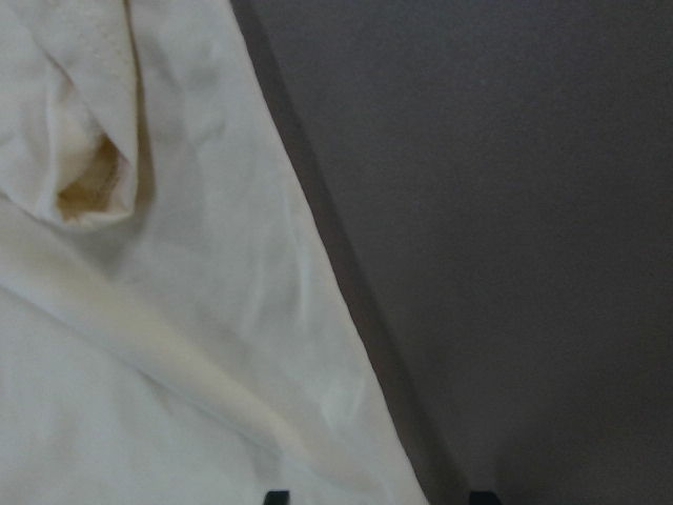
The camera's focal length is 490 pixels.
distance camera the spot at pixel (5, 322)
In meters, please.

roughly 0.186 m

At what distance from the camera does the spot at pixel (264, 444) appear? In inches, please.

roughly 6.4 in

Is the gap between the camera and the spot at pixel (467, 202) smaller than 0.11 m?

no

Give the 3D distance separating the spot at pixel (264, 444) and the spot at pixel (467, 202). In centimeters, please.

roughly 10.3 cm

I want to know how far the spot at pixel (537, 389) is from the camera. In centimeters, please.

roughly 14.7 cm

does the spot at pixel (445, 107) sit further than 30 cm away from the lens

no

